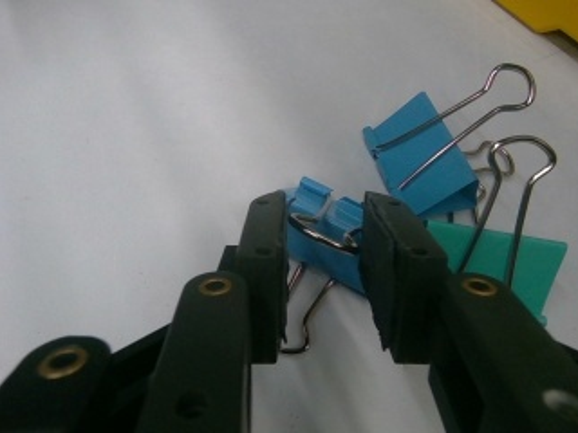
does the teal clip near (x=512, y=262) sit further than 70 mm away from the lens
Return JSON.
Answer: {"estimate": true}
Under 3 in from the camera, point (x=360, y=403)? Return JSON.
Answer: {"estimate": false}
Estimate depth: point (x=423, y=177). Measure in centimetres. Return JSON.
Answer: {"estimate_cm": 13.1}
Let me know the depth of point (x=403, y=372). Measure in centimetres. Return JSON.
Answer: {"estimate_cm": 11.4}
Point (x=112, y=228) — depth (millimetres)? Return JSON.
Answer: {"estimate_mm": 131}
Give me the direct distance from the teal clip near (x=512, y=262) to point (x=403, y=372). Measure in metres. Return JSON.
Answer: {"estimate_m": 0.045}
